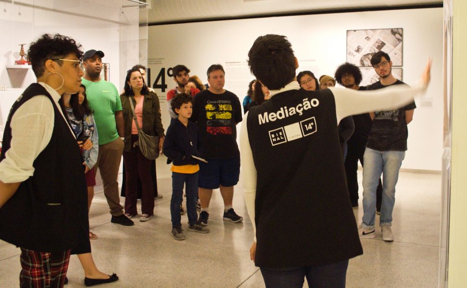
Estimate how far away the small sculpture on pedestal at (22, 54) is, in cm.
554.3
